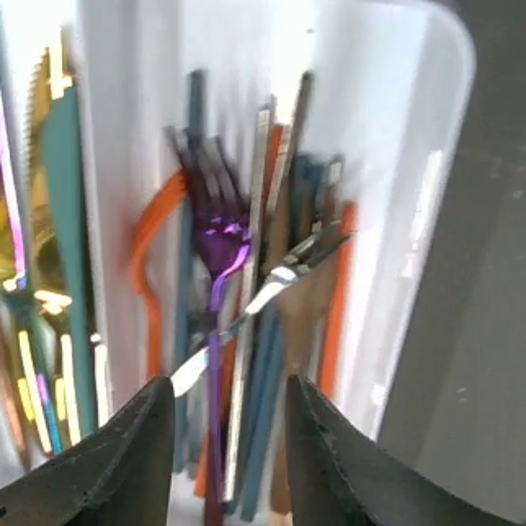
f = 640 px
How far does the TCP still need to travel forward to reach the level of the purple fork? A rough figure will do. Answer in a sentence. For the fingertips to be even with the purple fork, the arm must advance 8 cm.
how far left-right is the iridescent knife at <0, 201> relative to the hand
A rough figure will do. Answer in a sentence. Laterally, the iridescent knife at <0, 201> lies away from the gripper tips by 9 cm left.
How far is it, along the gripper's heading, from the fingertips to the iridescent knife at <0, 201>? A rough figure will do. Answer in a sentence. The approach-axis offset between the TCP and the iridescent knife at <0, 201> is 10 cm.
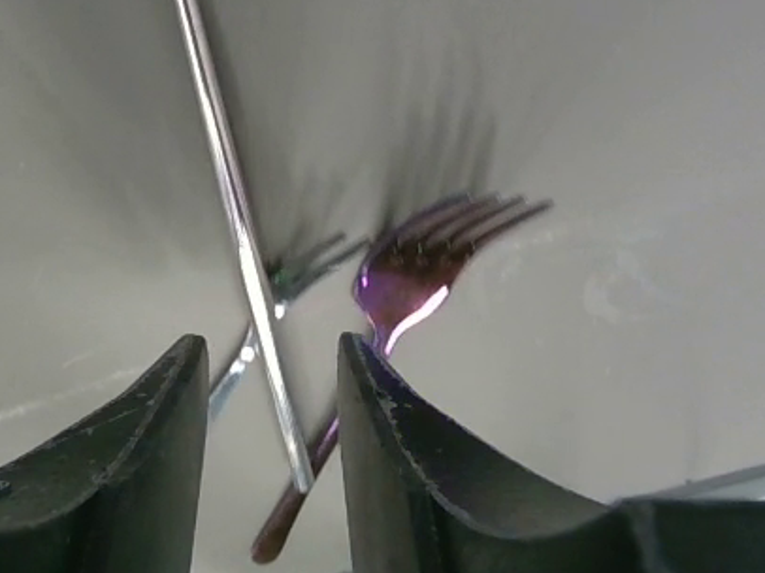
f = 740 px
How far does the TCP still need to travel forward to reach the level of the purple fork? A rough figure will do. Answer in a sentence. For the fingertips to be even with the purple fork, the arm must advance 2 cm.
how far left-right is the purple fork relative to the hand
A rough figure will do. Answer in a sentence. Laterally, the purple fork lies away from the gripper tips by 3 cm right.
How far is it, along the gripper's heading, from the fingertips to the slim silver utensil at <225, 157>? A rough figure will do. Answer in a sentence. The approach-axis offset between the TCP and the slim silver utensil at <225, 157> is 2 cm.
